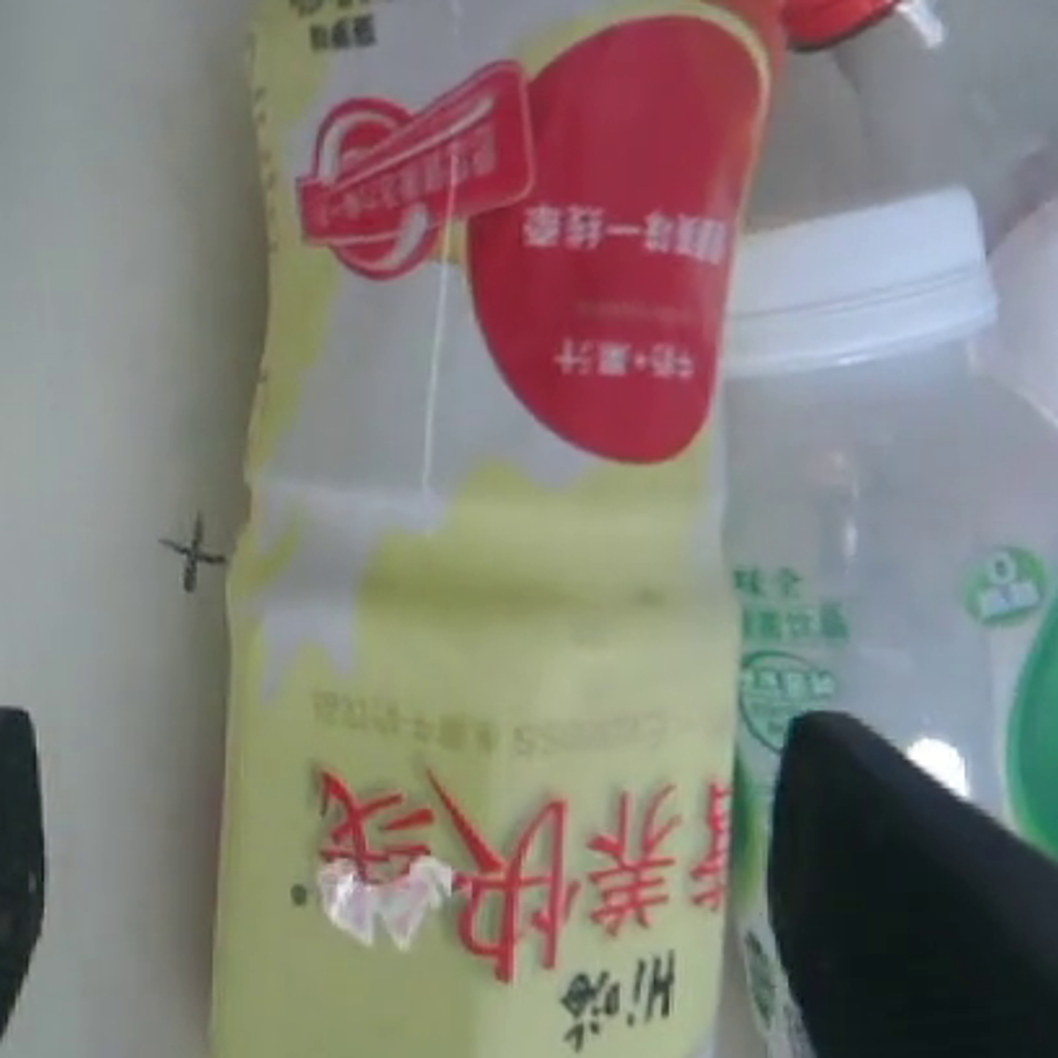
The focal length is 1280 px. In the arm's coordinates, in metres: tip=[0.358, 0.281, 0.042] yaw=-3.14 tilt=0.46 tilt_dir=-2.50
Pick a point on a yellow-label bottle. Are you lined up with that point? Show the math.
Yellow-label bottle: at (488, 657)
Going straight down, the gripper lands at: (412, 797)
Offset right in the picture: about 0.007 m
Offset up in the picture: about 0.013 m
Picture right, in the arm's axes = (cos(yaw), sin(yaw)) = (cos(-3.14), sin(-3.14)) = (-1.000, -0.002)
Picture up, in the arm's axes = (-sin(yaw), cos(yaw)) = (0.002, -1.000)
Move = offset right * picture right + offset up * picture up = 0.007 * (-1.000, -0.002) + 0.013 * (0.002, -1.000) = (-0.007, -0.013) m
New position = tip + move = (0.358, 0.281) + (-0.007, -0.013) = (0.351, 0.268) m
Length of the move = sqrt((-0.007)^2 + (-0.013)^2) = 0.015 m
Lined up (within 0.02 m)? 0.015 < 0.02, so yes
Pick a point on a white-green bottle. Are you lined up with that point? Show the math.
White-green bottle: at (877, 657)
Going straight down, the gripper lands at: (412, 797)
Offset right in the picture: about 0.061 m
Offset up in the picture: about 0.007 m
Picture right, in the arm's axes = (cos(yaw), sin(yaw)) = (cos(-3.14), sin(-3.14)) = (-1.000, -0.002)
Picture up, in the arm's axes = (-sin(yaw), cos(yaw)) = (0.002, -1.000)
Move = offset right * picture right + offset up * picture up = 0.061 * (-1.000, -0.002) + 0.007 * (0.002, -1.000) = (-0.061, -0.007) m
New position = tip + move = (0.358, 0.281) + (-0.061, -0.007) = (0.297, 0.274) m
Length of the move = sqrt((-0.061)^2 + (-0.007)^2) = 0.061 m
Lined up (within 0.02 m)? 0.061 >= 0.02, so no
